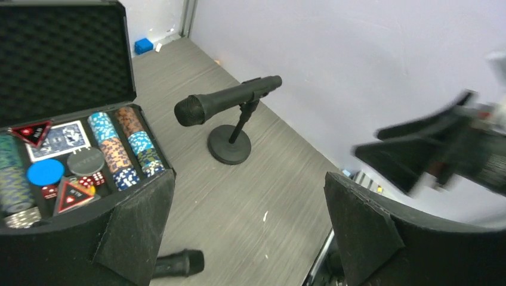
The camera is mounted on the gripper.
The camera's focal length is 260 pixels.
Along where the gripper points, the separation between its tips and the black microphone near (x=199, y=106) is 21.3 centimeters.
